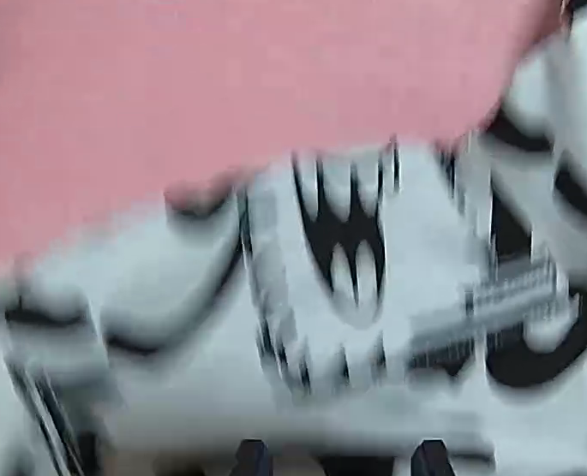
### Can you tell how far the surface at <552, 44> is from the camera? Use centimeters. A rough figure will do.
21 cm

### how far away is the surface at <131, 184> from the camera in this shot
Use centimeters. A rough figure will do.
22 cm

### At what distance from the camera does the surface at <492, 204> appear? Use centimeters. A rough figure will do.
21 cm

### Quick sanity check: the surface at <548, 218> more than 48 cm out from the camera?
no

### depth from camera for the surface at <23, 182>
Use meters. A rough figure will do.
0.23 m

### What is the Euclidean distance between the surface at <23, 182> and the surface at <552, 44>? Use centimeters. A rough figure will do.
25 cm

